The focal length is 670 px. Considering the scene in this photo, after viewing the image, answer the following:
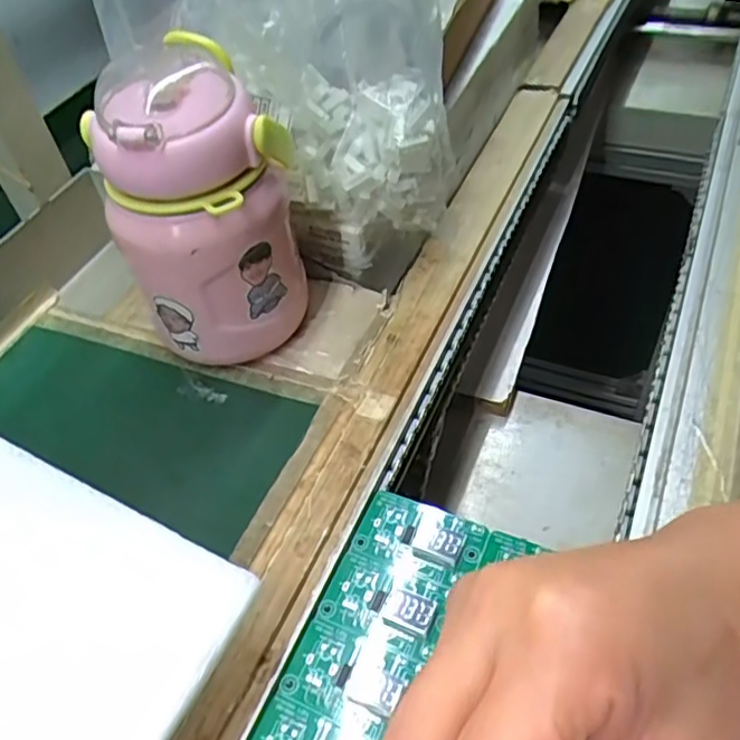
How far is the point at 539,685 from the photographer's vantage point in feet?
0.466

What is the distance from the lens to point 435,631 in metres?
0.306

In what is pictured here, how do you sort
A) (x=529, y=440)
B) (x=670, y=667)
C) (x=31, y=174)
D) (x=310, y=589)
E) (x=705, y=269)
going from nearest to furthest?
(x=670, y=667), (x=310, y=589), (x=705, y=269), (x=529, y=440), (x=31, y=174)

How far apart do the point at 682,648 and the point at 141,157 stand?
296 mm

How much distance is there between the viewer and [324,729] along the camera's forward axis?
28.3 cm

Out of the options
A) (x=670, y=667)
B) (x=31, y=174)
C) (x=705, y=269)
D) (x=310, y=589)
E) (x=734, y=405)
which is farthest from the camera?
(x=31, y=174)

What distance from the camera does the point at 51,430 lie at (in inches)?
15.41

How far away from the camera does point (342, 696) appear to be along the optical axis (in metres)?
0.291

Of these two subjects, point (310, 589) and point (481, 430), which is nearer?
point (310, 589)

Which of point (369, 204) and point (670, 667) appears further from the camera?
point (369, 204)

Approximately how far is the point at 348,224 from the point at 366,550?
0.224m

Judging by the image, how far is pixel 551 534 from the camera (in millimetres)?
445

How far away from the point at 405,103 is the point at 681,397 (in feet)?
0.809

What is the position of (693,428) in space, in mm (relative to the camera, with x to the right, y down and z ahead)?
(168, 30, 347)

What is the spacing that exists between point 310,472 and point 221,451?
0.188ft

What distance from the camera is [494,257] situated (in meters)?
0.477

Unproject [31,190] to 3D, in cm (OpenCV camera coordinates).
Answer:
(-28.3, -15.0, 56.0)

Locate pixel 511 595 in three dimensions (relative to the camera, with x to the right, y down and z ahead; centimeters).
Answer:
(3.3, 5.3, 15.9)

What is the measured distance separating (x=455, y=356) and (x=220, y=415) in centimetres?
15.0

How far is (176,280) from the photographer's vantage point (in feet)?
1.186

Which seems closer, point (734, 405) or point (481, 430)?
point (734, 405)

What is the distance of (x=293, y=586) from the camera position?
12.51 inches

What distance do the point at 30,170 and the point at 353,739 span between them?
0.498 metres
